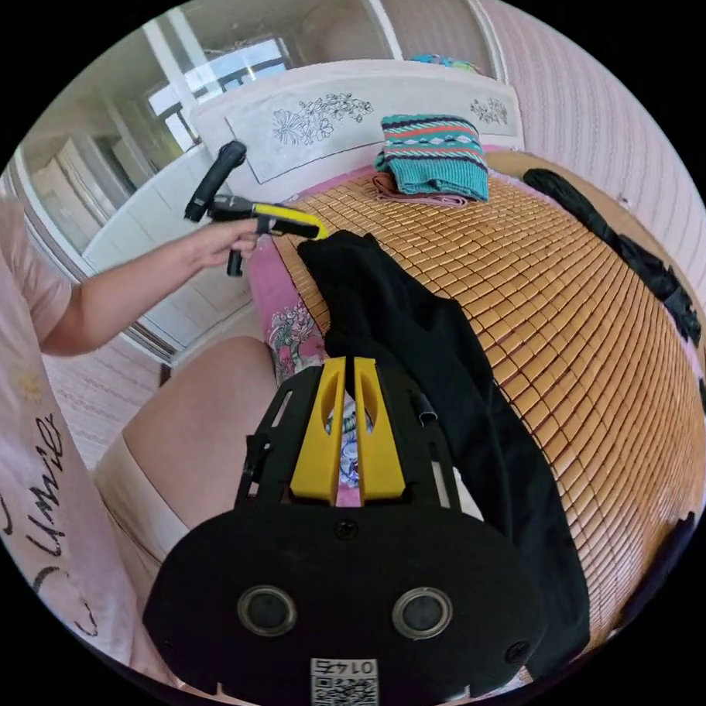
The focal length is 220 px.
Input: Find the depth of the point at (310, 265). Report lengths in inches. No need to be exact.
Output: Roughly 16 inches
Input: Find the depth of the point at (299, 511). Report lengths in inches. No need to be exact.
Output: Roughly 2 inches
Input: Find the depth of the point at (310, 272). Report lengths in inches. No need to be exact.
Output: Roughly 16 inches
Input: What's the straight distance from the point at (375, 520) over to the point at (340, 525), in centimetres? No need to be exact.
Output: Roughly 1 centimetre
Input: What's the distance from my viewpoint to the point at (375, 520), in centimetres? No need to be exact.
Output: Roughly 4 centimetres
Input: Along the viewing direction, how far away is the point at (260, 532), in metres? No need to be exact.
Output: Roughly 0.04 metres
